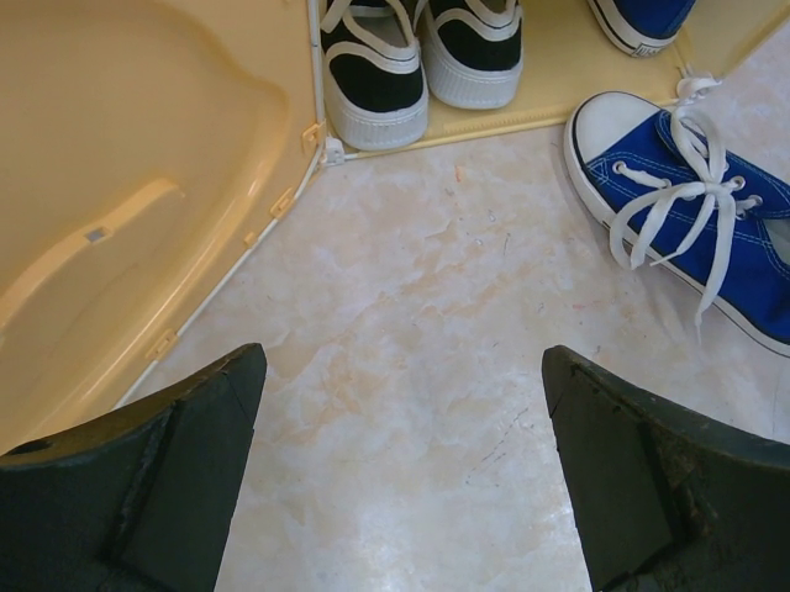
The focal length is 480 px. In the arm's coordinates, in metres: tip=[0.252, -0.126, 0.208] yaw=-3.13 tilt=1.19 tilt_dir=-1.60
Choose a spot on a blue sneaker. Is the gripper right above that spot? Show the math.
Blue sneaker: pixel (654, 173)
Spot straight below the gripper: (377, 412)
Gap right in the picture ≈ 0.200 m
Gap up in the picture ≈ 0.171 m
Picture right, in the arm's axes = (cos(yaw), sin(yaw)) = (cos(-3.13), sin(-3.13)) = (-1.000, -0.012)
Picture up, in the arm's axes = (-sin(yaw), cos(yaw)) = (0.012, -1.000)
Move = gap right × picture right + gap up × picture up = 0.200 × (-1.000, -0.012) + 0.171 × (0.012, -1.000) = (-0.198, -0.173) m
Goal = tip + move = (0.252, -0.126) + (-0.198, -0.173) = (0.054, -0.299) m
Length of the move = √((-0.198)² + (-0.173)²) = 0.263 m
Lined up (within 0.02 m)? 0.263 ≥ 0.02, so no
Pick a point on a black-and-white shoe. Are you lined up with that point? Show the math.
Black-and-white shoe: pixel (374, 79)
Spot straight below the gripper: (377, 412)
Gap right in the picture ≈ -0.009 m
Gap up in the picture ≈ 0.213 m
Picture right, in the arm's axes = (cos(yaw), sin(yaw)) = (cos(-3.13), sin(-3.13)) = (-1.000, -0.012)
Picture up, in the arm's axes = (-sin(yaw), cos(yaw)) = (0.012, -1.000)
Move = gap right × picture right + gap up × picture up = -0.009 × (-1.000, -0.012) + 0.213 × (0.012, -1.000) = (0.012, -0.213) m
Goal = tip + move = (0.252, -0.126) + (0.012, -0.213) = (0.264, -0.339) m
Length of the move = √(0.012² + (-0.213)²) = 0.213 m
Lined up (within 0.02 m)? 0.213 ≥ 0.02, so no
